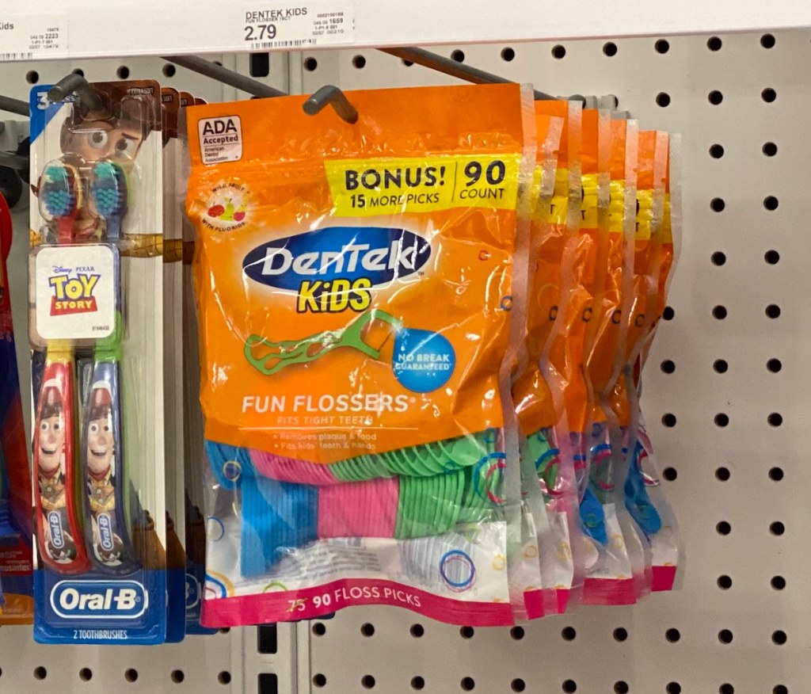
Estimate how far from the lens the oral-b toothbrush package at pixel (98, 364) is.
24.9 inches.
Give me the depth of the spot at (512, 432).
24.5 inches.
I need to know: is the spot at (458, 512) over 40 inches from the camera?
No.
